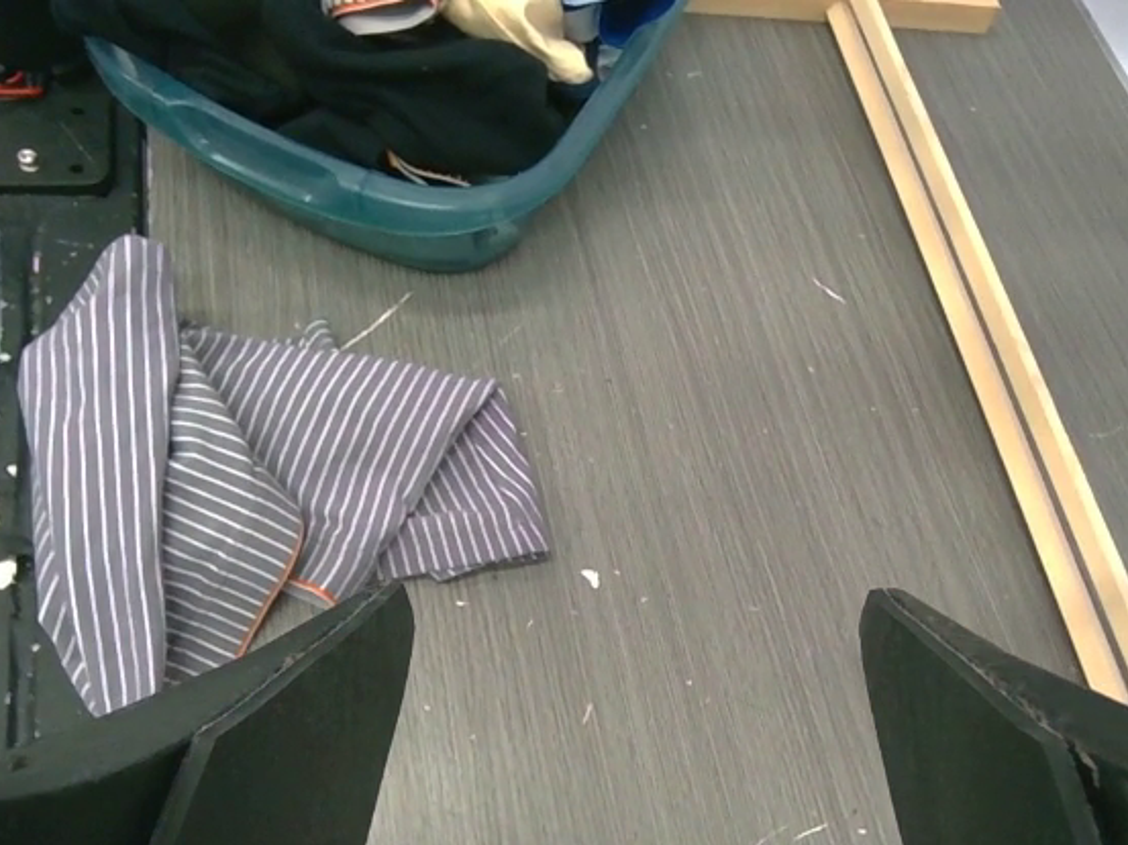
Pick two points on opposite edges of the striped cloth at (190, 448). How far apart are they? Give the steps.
Actual size ≈ 16.7 cm
Edge pixels: (32, 505), (418, 366)
Apparent size = √((418 − 32)² + (505 − 366)²) = 410 px
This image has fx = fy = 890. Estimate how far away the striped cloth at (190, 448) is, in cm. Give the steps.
Distance from the camera = focal length × actual size / apparent size = 890 × 16.7 / 410 = 36.3 cm
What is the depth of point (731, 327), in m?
0.51
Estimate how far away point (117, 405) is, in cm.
35.0
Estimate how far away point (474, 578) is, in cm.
41.5
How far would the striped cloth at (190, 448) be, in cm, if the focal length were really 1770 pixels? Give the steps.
Distance from the camera = focal length × actual size / apparent size = 1770 × 16.7 / 410 = 72.1 cm
